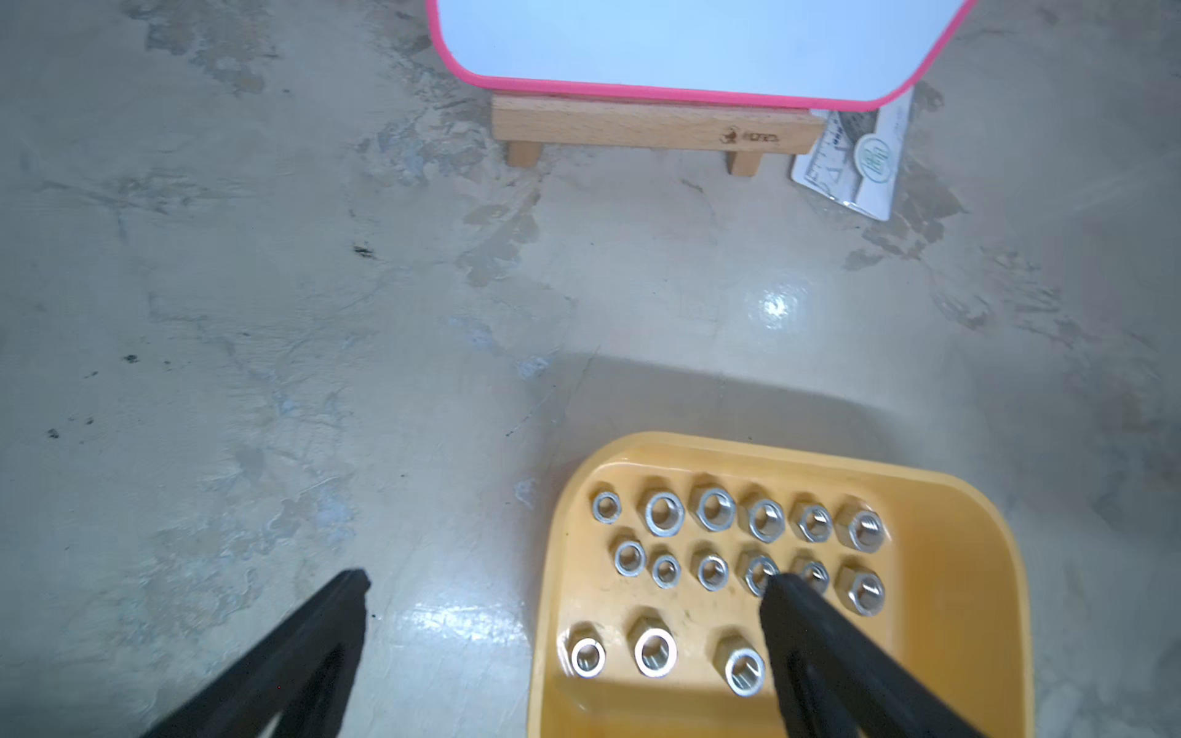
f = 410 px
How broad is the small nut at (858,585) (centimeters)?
About 3.0 centimeters, judging by the image.

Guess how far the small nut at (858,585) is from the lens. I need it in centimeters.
The depth is 26.1 centimeters.

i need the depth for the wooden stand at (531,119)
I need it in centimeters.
The wooden stand at (531,119) sits about 21.4 centimeters away.

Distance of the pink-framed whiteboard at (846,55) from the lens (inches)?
About 8.4 inches from the camera.

